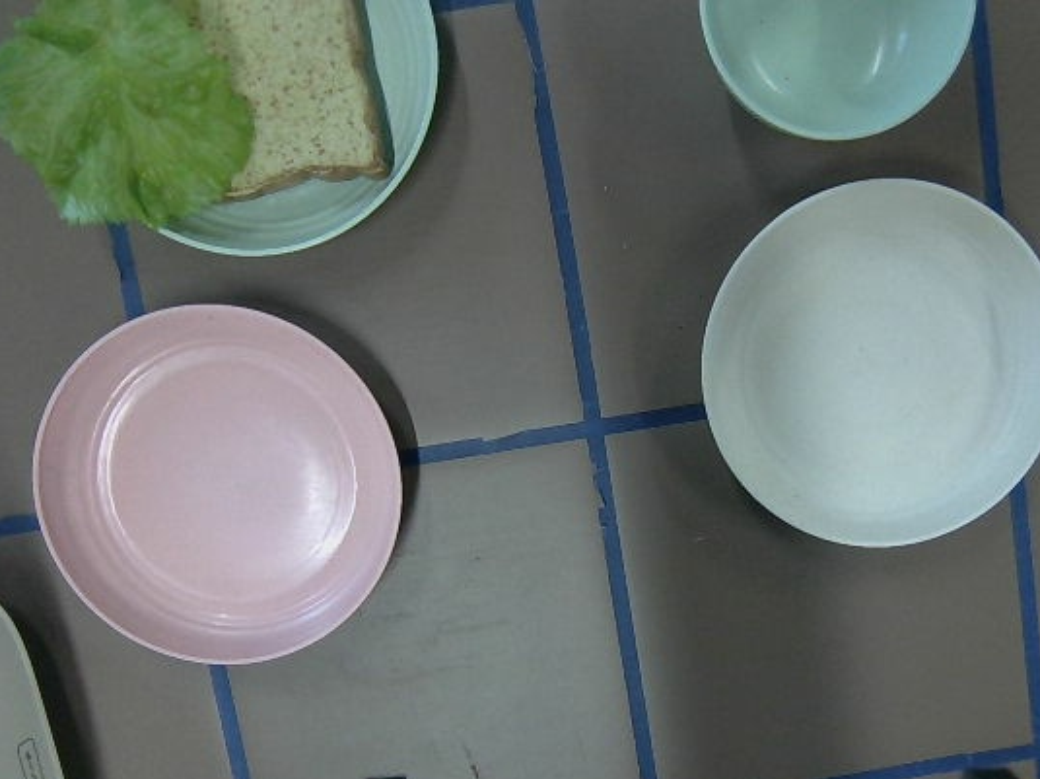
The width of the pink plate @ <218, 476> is 8 in.
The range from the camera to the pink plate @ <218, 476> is 20 in.
